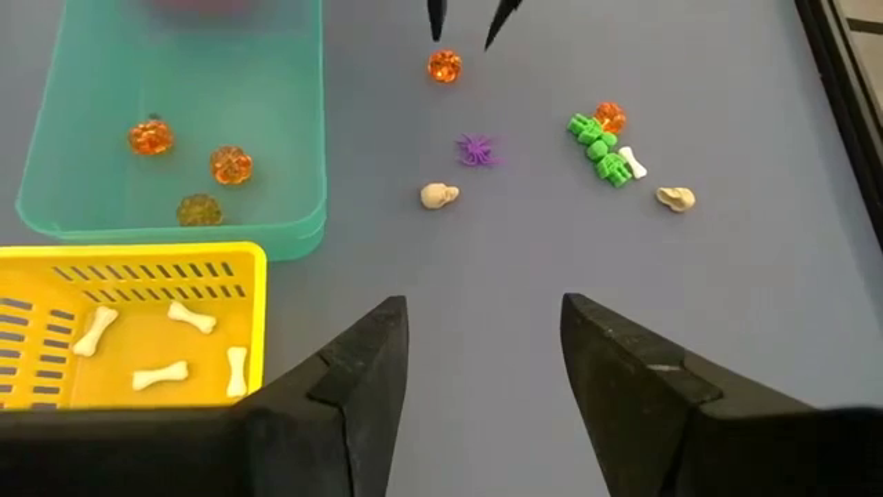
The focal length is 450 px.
Keeping the purple spider at pixel [476, 153] visible while masking the white bone at pixel [105, 315], from which side of the image should a card slide in: right or left?
A) left B) right
Answer:
A
Suppose the gripper picks items starting from the bottom of the frame and working up. Which of the purple spider at pixel [476, 153] or the white bone at pixel [105, 315] does it pick second?
A) the purple spider B) the white bone
Answer:
A
If the gripper's lateral error is its position minus the white bone at pixel [105, 315]'s, with rightward positive in the camera view, is that error positive or negative?
A) negative B) positive
Answer:
B
